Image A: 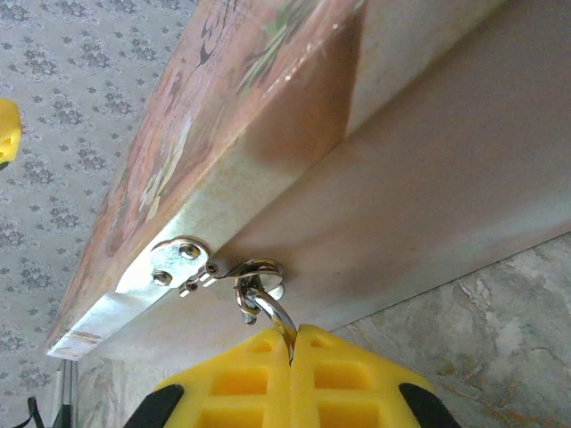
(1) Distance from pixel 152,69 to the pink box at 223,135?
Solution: 713 millimeters.
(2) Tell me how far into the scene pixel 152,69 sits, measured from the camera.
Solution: 674 millimeters.
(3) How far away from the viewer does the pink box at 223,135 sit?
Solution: 62 millimeters.
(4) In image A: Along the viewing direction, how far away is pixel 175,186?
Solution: 77 millimeters.
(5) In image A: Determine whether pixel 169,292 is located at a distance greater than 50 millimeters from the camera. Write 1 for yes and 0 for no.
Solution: 1
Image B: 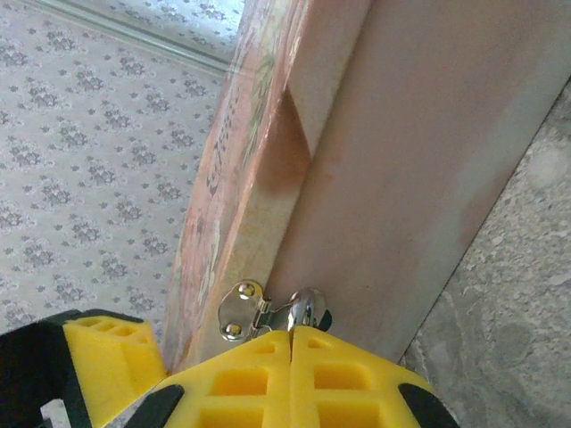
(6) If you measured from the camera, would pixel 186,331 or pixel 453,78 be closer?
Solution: Pixel 453,78.
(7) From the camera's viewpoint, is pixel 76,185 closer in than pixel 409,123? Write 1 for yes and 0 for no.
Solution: 0
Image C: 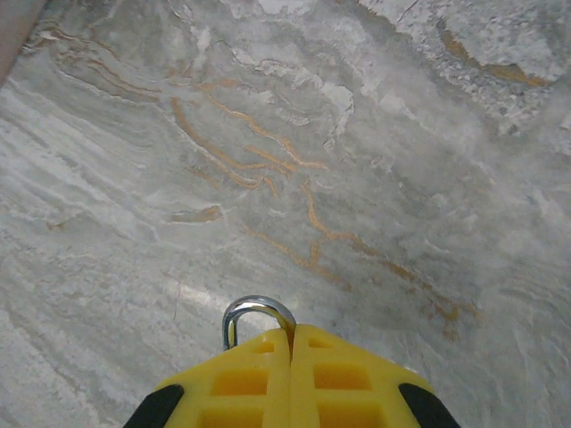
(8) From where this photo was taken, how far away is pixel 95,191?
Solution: 162 millimeters.
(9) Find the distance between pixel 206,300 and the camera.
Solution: 148 millimeters.
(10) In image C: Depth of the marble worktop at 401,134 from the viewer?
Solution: 119 millimeters.
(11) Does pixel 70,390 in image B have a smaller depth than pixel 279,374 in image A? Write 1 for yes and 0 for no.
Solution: 0
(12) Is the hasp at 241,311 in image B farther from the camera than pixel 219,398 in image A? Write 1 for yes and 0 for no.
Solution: 1
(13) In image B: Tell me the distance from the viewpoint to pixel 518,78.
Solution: 97 millimeters.
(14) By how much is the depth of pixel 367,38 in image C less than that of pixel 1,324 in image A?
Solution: 469 millimeters.
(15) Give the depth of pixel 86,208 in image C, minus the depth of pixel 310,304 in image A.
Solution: 48 millimeters.
